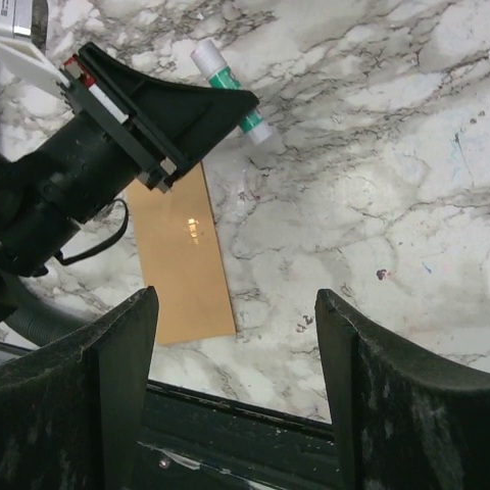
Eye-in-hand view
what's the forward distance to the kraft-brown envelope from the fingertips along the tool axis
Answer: 20.8 cm
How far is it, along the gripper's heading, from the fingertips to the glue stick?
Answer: 21.3 cm
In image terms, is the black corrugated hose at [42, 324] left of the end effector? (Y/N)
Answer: Y
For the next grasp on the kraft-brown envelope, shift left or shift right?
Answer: Left
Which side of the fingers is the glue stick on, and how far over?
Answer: Left 2.4 cm
